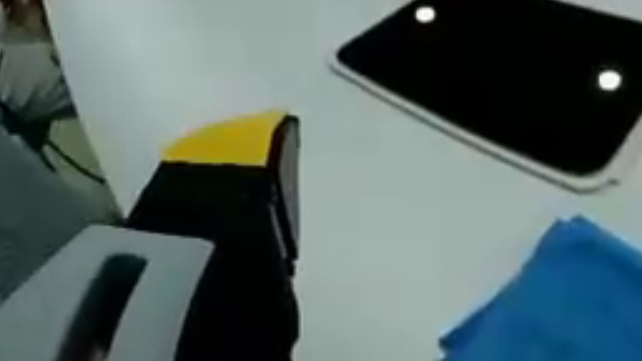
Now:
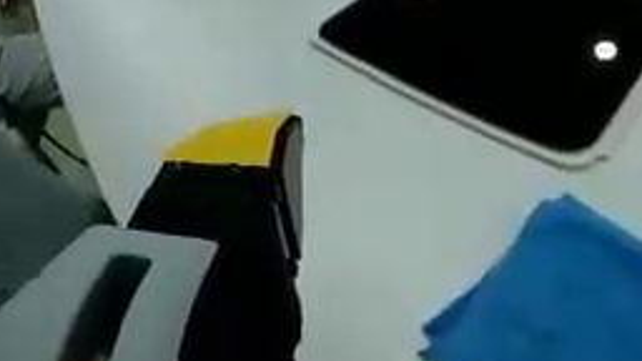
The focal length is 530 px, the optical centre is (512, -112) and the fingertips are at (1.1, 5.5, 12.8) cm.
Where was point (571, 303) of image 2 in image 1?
[582, 317]
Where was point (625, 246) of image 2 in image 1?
[635, 265]
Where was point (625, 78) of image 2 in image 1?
[635, 107]
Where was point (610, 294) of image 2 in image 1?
[620, 309]
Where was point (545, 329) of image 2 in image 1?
[558, 342]
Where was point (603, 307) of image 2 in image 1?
[612, 321]
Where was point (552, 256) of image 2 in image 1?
[565, 274]
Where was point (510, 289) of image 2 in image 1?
[524, 304]
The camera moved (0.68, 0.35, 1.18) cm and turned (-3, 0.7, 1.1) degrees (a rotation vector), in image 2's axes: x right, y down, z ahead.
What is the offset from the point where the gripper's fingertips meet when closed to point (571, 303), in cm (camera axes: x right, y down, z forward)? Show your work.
Same point in image 1: (582, 317)
Lens distortion: too large to triangulate
Depth by eye ≈ 17.1 cm
Right of the camera ≈ 2.5 cm
Down from the camera ≈ 17.4 cm
From the fingertips = (right, down, depth) - fingertips = (2.5, 17.4, 17.1) - (1.1, 5.5, 12.8) = (1.4, 11.9, 4.3) cm
Between the fingers? no
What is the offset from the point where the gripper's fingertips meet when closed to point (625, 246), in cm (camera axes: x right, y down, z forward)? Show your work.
Same point in image 1: (635, 265)
Lens distortion: too large to triangulate
Depth by eye ≈ 19.0 cm
Right of the camera ≈ 5.0 cm
Down from the camera ≈ 15.8 cm
From the fingertips = (right, down, depth) - fingertips = (5.0, 15.8, 19.0) - (1.1, 5.5, 12.8) = (3.9, 10.3, 6.2) cm
Between the fingers? no
